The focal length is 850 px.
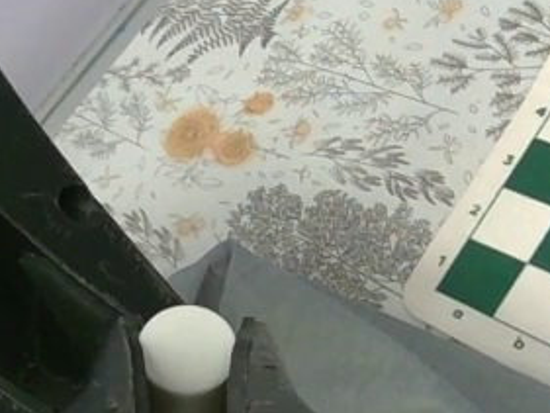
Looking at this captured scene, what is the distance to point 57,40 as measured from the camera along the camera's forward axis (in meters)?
0.77

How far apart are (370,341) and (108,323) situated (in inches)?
11.18

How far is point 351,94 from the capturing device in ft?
1.94

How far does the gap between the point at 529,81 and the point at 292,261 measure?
0.18 meters

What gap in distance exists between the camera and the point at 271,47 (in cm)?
64.1

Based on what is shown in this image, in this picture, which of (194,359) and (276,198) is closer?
(194,359)

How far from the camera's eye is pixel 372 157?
561 mm

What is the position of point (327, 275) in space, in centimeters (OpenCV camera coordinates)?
(3.1, 4.3, 53.3)

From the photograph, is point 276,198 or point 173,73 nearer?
point 276,198

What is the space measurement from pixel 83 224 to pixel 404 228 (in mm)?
380

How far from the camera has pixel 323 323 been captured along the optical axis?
1.476ft

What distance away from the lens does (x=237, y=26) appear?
665mm

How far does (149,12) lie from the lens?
72.1 centimetres

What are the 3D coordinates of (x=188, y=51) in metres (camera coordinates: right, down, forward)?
(-0.070, -0.122, 0.673)

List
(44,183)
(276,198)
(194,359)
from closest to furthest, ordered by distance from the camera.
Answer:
(194,359) → (44,183) → (276,198)

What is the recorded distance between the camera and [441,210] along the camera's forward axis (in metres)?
0.53

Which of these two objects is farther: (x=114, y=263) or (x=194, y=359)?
(x=114, y=263)

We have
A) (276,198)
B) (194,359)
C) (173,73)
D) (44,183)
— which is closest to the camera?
(194,359)

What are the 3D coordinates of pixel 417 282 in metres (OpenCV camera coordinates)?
(0.082, 0.045, 0.507)

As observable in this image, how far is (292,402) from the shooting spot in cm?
10.2

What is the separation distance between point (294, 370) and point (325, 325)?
0.03 meters

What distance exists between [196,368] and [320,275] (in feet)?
1.39

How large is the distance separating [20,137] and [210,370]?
7.3 cm
